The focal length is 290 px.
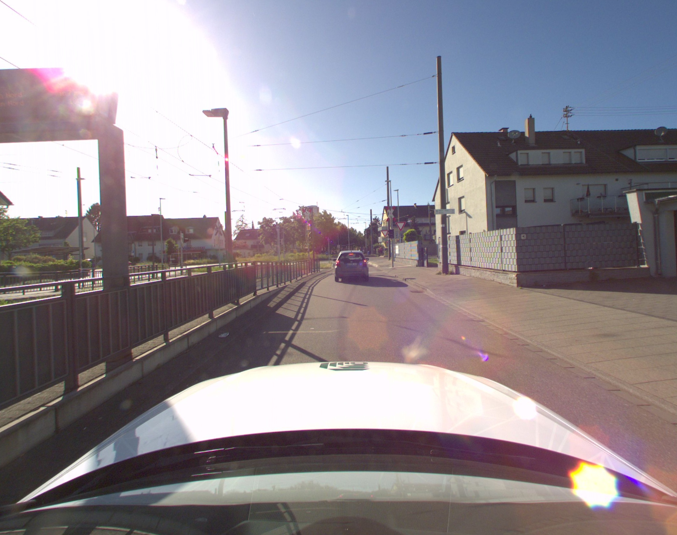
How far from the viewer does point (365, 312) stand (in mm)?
7362

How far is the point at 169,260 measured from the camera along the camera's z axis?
64.8 meters

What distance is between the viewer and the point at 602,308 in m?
6.11

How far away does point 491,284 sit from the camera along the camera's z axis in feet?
33.9

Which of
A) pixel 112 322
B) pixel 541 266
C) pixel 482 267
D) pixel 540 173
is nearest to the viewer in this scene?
pixel 112 322

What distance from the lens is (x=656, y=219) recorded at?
374 inches

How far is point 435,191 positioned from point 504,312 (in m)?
26.4

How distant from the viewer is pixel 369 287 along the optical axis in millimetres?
12275

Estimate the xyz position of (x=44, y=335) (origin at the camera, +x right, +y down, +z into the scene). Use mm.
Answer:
(-2448, 556, 2506)

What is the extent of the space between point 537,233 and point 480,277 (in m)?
3.03

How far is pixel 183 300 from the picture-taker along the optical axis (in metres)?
4.66

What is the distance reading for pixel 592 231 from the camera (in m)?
9.61

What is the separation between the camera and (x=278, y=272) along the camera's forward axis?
36.9 ft

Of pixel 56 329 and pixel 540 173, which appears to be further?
pixel 540 173

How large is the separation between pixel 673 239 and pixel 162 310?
1429 centimetres

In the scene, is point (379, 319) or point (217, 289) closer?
point (217, 289)

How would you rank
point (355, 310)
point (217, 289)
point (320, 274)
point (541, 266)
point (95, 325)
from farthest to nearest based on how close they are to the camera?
point (320, 274) → point (541, 266) → point (355, 310) → point (217, 289) → point (95, 325)

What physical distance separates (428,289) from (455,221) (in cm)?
1848

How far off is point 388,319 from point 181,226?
73821mm

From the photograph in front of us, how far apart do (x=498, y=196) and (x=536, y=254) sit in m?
14.2

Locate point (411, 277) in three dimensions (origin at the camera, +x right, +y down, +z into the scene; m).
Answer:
(3.71, 0.45, 14.94)

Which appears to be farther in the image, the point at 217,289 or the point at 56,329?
the point at 217,289

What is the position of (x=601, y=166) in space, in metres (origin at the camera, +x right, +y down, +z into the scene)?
(19.99, -7.60, 21.90)
